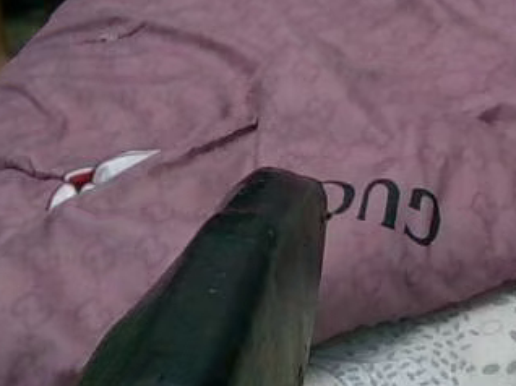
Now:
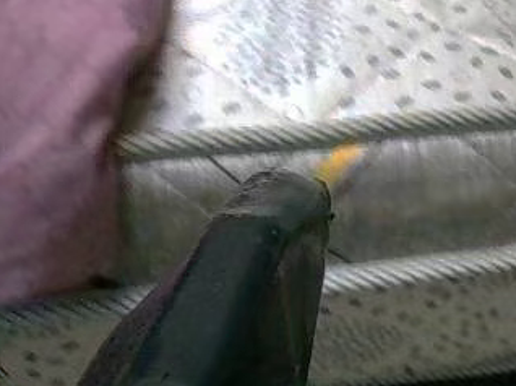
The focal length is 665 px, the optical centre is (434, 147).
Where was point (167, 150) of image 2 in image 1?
out of view
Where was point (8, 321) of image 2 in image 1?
out of view
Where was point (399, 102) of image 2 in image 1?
out of view
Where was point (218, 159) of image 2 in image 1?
out of view
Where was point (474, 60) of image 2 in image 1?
out of view
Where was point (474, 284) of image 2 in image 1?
out of view
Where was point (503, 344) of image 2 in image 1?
out of view
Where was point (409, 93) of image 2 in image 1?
out of view
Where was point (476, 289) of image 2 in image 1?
out of view
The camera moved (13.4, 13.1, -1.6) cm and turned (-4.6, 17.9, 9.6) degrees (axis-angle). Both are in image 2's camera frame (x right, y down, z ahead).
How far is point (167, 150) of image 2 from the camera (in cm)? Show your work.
Match in image 1: out of view, so can't triangulate
Depth by eye ≈ 28.9 cm
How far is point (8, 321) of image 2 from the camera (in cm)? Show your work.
Match in image 1: out of view, so can't triangulate
Depth by eye ≈ 29.9 cm
